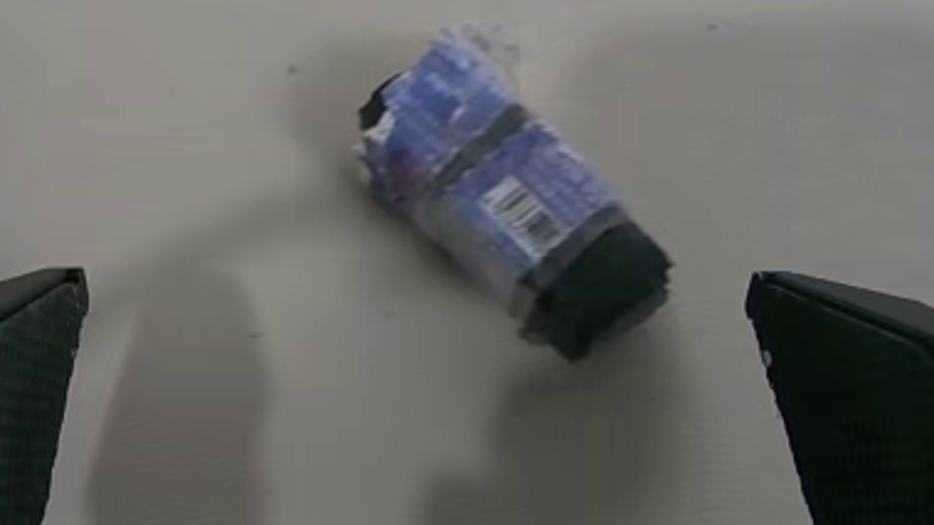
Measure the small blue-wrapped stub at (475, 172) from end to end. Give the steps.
Real size ≈ 3.6 cm
Edge pixels: (395, 80), (612, 329)
Apparent size = √((612 − 395)² + (329 − 80)²) = 330 px
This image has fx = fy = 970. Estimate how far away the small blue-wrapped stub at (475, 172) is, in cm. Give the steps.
Depth = focal length × real size / apparent size = 970 × 3.6 / 330 = 10.6 cm
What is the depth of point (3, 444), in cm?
7.9
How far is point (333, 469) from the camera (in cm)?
11.1
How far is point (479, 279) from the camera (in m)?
0.12
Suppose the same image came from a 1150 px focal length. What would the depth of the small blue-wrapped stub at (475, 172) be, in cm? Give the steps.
Depth = focal length × real size / apparent size = 1150 × 3.6 / 330 = 12.5 cm
